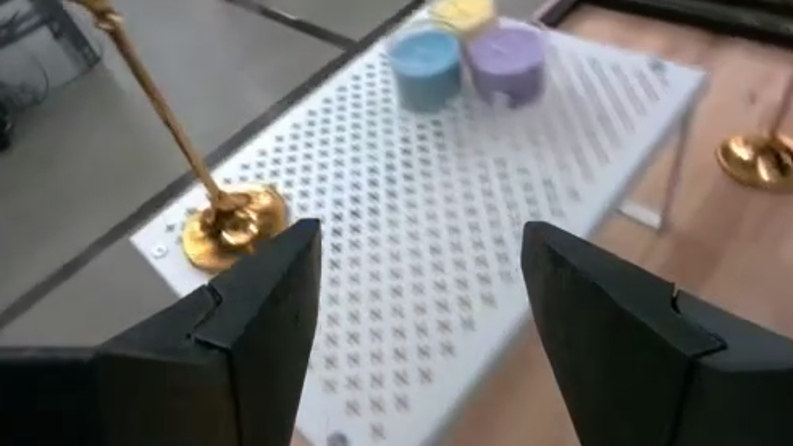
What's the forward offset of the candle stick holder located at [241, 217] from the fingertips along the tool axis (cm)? 19.3 cm
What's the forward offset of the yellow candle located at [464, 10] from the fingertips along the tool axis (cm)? 30.6 cm
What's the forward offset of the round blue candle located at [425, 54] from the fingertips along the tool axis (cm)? 27.2 cm
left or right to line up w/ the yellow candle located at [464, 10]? right
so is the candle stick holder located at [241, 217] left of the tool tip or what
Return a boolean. true
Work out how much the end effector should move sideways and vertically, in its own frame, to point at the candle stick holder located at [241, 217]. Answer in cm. 9.4 cm left and 8.5 cm down
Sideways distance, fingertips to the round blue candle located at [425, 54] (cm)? 2.3 cm right
